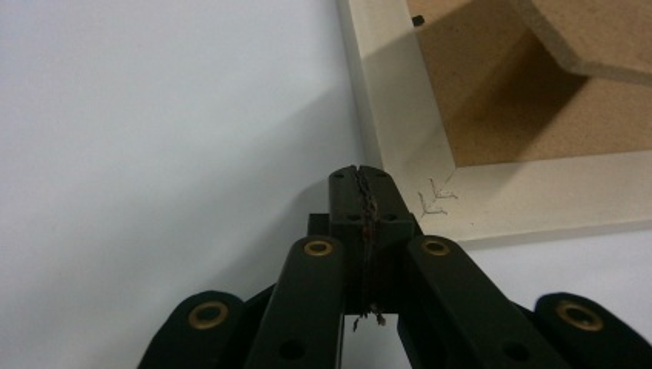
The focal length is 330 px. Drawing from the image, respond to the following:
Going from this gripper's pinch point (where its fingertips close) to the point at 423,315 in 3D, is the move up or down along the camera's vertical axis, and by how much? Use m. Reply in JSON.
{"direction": "down", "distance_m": 0.020}

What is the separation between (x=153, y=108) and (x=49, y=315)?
0.308 feet

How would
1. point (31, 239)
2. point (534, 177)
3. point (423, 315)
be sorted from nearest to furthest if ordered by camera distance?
point (423, 315)
point (31, 239)
point (534, 177)

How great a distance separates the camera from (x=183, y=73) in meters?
0.167

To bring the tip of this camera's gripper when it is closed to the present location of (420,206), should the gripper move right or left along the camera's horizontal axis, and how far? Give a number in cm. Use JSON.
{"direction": "right", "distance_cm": 3.1}

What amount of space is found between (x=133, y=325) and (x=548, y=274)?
17.6 centimetres

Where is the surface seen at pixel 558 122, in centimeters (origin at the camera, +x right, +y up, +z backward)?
(12.3, 3.3, -17.5)

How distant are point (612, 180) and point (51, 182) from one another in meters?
0.264

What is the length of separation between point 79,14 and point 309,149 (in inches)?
5.83

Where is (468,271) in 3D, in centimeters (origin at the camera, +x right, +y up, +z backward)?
(2.8, -1.7, -6.6)

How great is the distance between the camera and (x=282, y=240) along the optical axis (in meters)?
0.141

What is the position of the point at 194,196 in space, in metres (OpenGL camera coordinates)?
(-0.057, -0.005, -0.144)

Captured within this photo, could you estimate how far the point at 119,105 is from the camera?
0.157 meters

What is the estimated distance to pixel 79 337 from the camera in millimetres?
122

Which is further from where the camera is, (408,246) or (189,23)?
(189,23)

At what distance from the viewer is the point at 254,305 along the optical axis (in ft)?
0.217

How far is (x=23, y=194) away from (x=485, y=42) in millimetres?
231

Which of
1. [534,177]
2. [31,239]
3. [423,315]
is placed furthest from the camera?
[534,177]

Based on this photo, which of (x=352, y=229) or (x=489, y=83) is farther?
(x=489, y=83)

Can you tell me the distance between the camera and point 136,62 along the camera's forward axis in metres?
0.168

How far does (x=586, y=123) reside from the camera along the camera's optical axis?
6.96 inches

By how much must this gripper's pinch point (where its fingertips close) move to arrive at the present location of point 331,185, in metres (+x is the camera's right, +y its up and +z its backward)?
(-0.008, 0.007, 0.012)

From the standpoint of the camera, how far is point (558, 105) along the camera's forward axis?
178mm

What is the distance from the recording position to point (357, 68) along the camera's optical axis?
0.547ft

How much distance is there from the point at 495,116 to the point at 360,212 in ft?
0.404

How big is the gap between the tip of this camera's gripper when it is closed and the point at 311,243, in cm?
3.9

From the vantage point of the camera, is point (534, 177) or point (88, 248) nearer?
point (88, 248)
